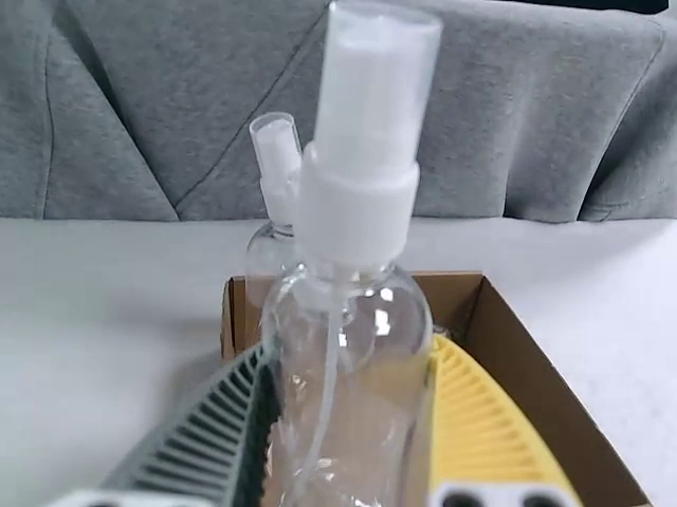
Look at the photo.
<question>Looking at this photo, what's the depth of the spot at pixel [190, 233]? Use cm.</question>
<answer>40.4 centimeters.</answer>
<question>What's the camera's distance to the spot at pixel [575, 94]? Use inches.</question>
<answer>13.6 inches.</answer>
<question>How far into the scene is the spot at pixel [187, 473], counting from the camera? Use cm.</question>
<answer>8.0 centimeters.</answer>
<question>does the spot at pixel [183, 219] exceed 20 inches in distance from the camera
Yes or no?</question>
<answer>No.</answer>
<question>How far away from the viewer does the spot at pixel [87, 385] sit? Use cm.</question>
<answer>27.6 centimeters.</answer>
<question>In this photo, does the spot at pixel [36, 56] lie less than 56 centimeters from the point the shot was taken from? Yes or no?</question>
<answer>Yes.</answer>
